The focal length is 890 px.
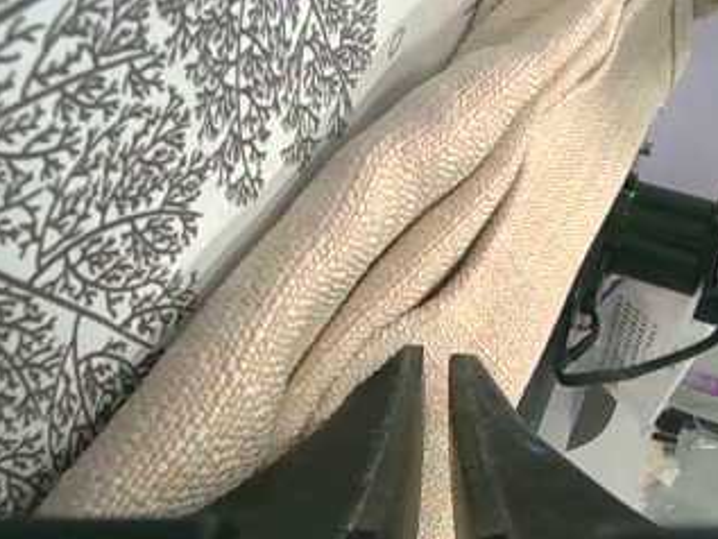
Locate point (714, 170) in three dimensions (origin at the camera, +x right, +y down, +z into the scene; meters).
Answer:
(0.340, -0.094, 0.821)

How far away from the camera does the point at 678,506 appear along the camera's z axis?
2885 mm

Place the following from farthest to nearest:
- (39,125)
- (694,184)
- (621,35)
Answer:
(694,184) → (621,35) → (39,125)

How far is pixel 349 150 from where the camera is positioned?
111 millimetres

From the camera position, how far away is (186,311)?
0.303ft

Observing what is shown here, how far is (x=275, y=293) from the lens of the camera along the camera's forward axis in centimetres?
9.5

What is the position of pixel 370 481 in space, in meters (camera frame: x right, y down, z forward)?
(0.001, 0.021, 0.088)

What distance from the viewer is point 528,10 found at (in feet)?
0.506

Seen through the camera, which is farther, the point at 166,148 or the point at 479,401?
the point at 479,401

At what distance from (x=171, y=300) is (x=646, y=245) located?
0.483 meters

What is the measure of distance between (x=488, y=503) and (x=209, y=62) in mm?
48

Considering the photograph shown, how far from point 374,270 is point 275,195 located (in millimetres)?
22

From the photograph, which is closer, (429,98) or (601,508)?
(601,508)

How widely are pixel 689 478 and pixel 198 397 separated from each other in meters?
3.120

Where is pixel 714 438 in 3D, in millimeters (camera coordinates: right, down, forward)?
(1211, 575, 2931)

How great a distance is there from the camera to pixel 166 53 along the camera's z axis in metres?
0.076

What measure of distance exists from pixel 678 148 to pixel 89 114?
829mm

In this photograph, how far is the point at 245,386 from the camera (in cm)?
9.0

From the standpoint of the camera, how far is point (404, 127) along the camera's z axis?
11.5 centimetres

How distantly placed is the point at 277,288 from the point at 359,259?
1.6cm

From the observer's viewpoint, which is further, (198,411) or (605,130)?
(605,130)

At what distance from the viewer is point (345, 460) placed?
9.4 cm

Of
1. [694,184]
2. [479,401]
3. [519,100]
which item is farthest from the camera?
[694,184]
